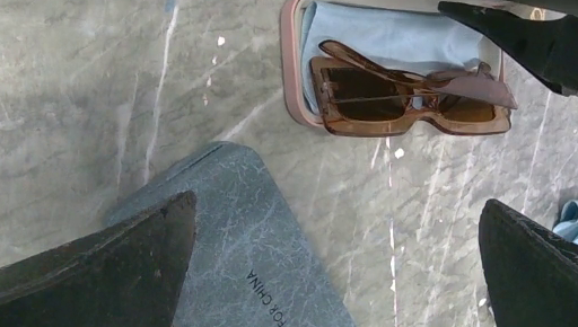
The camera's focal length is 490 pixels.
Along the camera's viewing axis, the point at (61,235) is 0.21 meters out.
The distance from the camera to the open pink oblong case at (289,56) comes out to 0.25 meters.
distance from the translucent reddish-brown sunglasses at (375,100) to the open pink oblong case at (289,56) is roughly 0.05 meters
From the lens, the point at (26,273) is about 0.09 meters away.
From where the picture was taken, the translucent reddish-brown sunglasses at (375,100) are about 0.26 meters away.
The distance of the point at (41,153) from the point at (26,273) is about 0.13 meters.
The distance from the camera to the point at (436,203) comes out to 0.32 meters.
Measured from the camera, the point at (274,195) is 0.22 meters away.
